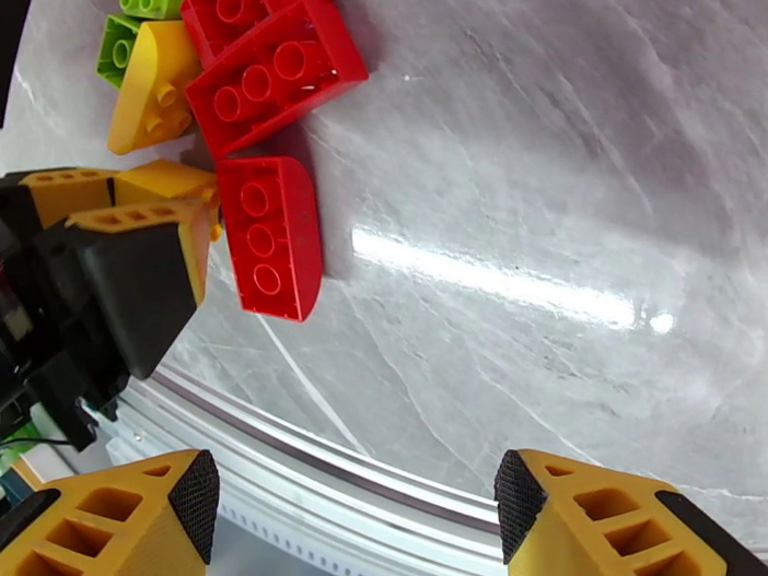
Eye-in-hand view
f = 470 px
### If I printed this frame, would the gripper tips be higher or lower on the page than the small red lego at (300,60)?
lower

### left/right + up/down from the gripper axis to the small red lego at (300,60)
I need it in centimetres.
left 2.0 / up 7.3

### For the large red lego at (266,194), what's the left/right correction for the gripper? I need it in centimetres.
left 3.4

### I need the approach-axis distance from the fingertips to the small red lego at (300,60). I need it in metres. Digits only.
0.095

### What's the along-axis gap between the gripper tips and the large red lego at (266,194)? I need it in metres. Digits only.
0.097

